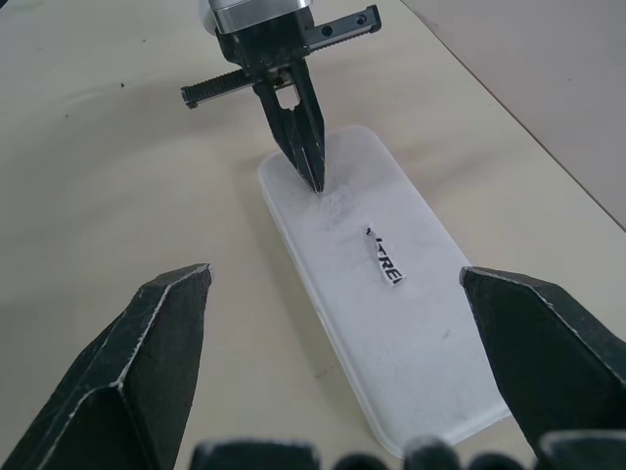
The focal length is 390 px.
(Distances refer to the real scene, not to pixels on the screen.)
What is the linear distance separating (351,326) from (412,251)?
0.059 metres

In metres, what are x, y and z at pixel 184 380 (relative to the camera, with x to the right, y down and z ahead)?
(-0.025, 0.030, 0.078)

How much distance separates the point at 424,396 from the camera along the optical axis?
0.660 feet

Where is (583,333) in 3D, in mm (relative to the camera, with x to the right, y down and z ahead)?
(45, 16, 63)

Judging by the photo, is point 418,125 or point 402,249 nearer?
point 402,249

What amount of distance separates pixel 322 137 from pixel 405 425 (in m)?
0.167

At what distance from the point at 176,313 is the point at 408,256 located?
18.0cm

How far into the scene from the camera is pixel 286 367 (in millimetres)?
214

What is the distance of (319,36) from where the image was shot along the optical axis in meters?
0.214

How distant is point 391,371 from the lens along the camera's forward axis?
207mm

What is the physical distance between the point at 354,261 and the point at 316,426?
94mm

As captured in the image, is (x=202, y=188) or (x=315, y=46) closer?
(x=315, y=46)

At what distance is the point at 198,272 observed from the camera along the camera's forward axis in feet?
0.288

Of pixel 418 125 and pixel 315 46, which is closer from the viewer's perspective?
pixel 315 46

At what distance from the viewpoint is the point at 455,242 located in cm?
23.7

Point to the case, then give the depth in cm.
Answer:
[391,324], 21.8 cm

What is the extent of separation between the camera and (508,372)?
0.266ft

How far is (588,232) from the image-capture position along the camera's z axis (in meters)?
0.251
